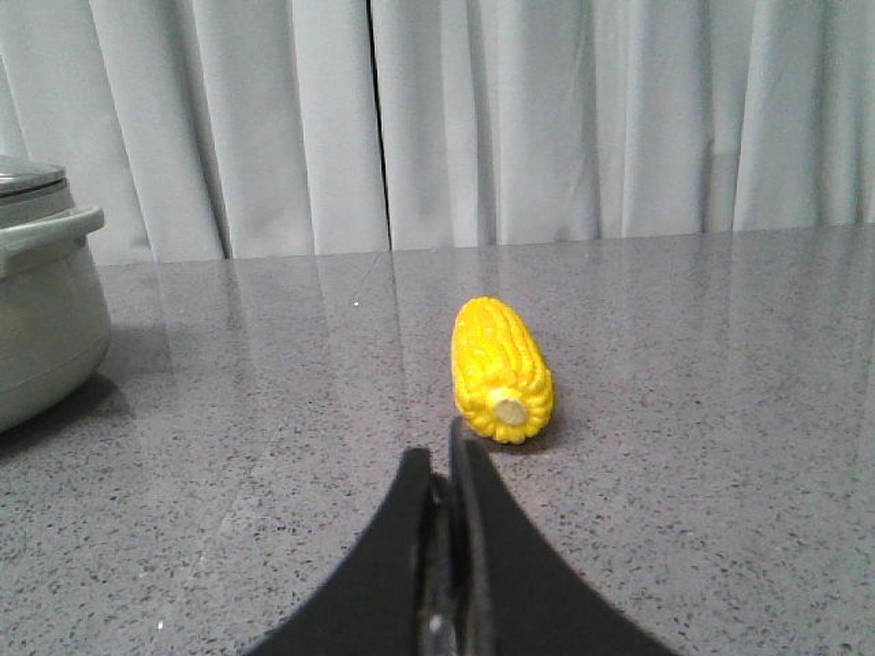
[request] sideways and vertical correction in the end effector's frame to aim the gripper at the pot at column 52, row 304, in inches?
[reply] left by 8.8 and down by 2.4
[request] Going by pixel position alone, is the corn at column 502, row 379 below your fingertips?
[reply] nope
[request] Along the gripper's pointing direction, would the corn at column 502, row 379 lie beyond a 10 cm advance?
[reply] yep
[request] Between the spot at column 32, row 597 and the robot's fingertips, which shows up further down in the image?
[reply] the spot at column 32, row 597
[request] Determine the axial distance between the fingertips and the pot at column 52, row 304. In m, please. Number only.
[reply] 0.268
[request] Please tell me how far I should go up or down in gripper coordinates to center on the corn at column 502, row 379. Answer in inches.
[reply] down by 3.0
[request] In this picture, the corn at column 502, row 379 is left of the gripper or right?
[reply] right
